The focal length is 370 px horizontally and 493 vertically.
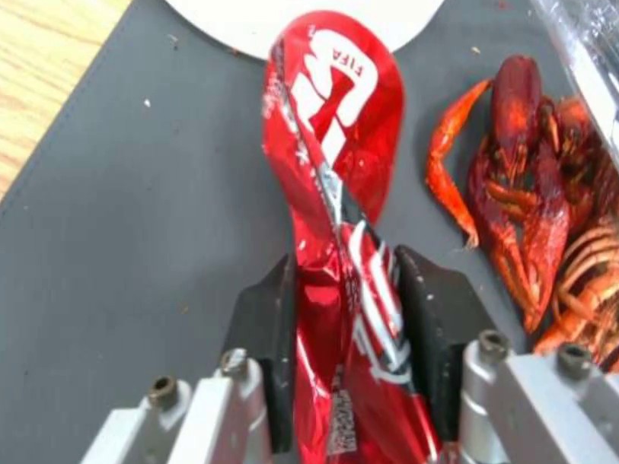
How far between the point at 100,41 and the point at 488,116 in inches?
7.63

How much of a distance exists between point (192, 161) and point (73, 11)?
82 millimetres

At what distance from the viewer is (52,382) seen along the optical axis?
12.9 cm

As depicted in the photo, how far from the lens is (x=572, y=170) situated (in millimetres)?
169

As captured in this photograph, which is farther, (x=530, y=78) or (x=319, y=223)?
(x=530, y=78)

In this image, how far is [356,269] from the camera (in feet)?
0.356

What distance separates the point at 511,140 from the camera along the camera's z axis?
16.8 cm

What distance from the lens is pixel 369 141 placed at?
135mm

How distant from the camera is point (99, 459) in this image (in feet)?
0.220

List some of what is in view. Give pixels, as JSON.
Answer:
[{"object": "crumpled red wrapper", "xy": [335, 163]}]

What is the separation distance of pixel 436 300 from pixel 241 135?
10.7 centimetres

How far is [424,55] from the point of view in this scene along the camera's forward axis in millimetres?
205

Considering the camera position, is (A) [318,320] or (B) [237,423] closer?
(B) [237,423]

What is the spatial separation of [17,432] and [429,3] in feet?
0.751

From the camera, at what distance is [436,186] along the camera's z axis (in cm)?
17.4

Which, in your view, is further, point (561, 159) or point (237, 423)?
point (561, 159)

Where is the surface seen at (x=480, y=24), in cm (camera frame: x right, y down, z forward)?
(10.2, -9.3, 22.1)

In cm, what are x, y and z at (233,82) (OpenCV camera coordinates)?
(-3.6, -5.3, 17.8)
